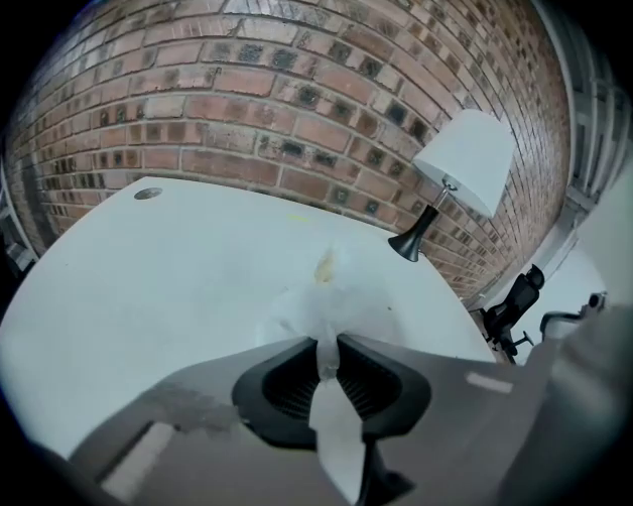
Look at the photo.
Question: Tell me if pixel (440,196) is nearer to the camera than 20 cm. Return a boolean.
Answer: False

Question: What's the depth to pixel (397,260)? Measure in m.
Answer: I'd say 0.314 m.

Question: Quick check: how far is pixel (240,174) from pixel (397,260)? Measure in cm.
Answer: It's about 40.4 cm.

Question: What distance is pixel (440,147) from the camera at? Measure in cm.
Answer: Somewhere near 20.3 cm.

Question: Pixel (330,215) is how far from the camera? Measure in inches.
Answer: Estimated at 14.6 in.

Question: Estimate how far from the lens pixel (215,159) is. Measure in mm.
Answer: Roughly 276 mm.

